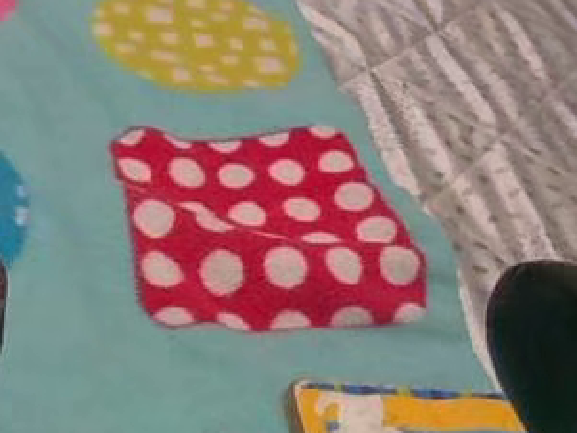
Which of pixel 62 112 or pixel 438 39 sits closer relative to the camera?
pixel 62 112

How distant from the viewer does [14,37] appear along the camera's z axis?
42.3cm

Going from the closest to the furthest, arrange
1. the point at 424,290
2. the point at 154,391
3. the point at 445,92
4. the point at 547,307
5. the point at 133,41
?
1. the point at 547,307
2. the point at 154,391
3. the point at 424,290
4. the point at 133,41
5. the point at 445,92

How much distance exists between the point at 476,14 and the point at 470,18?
0.011 meters

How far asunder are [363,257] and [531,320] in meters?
0.253

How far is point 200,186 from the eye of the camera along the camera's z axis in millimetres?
380

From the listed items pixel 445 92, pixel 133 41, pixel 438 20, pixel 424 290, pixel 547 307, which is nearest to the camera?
pixel 547 307

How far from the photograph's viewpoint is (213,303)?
0.320m

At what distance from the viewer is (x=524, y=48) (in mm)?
594

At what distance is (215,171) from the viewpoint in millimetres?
391

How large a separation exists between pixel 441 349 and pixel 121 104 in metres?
0.202

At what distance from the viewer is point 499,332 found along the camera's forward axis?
0.345ft

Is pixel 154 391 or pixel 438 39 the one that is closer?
pixel 154 391

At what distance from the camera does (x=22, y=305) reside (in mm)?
291

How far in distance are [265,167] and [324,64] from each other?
0.120 metres

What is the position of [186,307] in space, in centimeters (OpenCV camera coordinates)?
(-4.1, 3.7, 31.2)

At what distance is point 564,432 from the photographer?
0.295 ft

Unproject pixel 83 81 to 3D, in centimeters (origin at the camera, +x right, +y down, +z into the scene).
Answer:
(-11.0, -7.2, 41.2)

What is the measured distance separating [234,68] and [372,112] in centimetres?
8.5

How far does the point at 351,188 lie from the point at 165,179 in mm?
93

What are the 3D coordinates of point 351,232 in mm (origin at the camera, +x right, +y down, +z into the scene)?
(29, 8, 374)

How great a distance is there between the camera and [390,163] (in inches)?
17.16

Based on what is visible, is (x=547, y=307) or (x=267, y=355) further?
(x=267, y=355)
